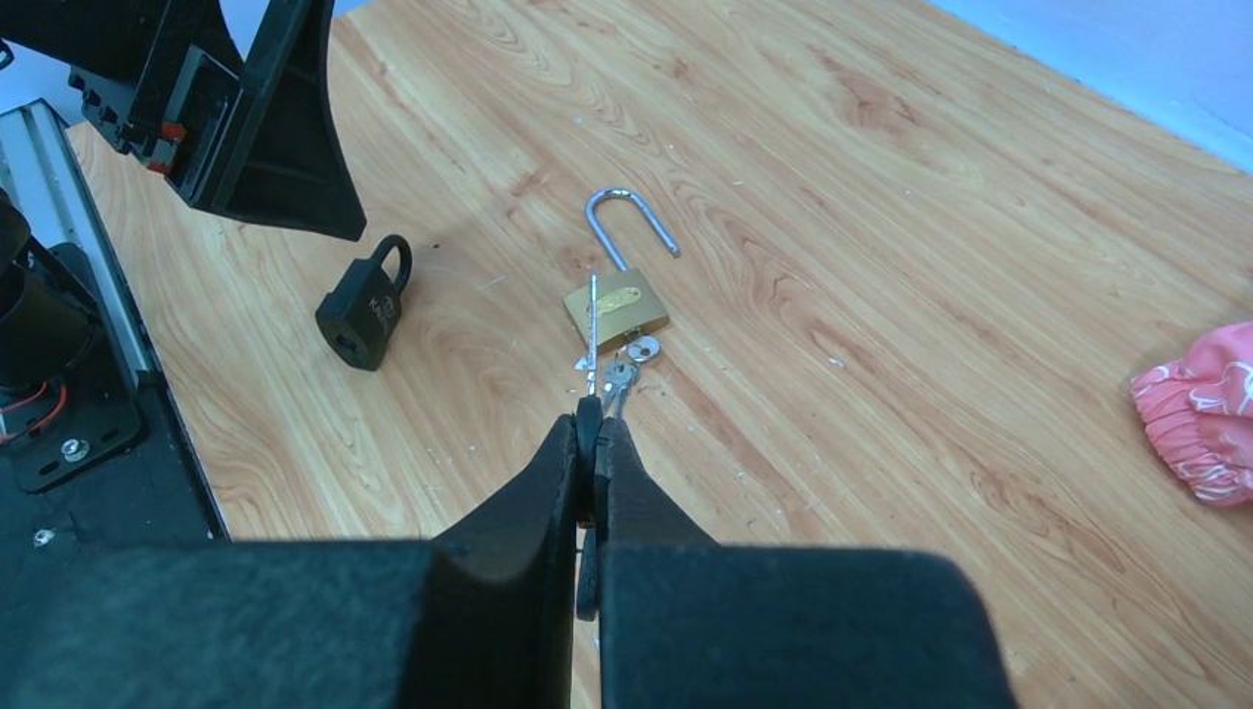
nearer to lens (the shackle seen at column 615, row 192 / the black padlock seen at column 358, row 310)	black padlock
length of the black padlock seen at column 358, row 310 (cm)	9
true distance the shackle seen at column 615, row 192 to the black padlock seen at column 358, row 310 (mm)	207
